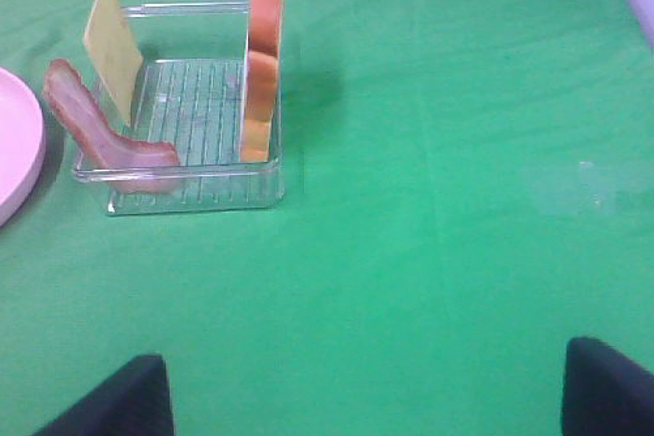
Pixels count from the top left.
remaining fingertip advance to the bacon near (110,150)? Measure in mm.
336mm

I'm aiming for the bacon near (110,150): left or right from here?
Left

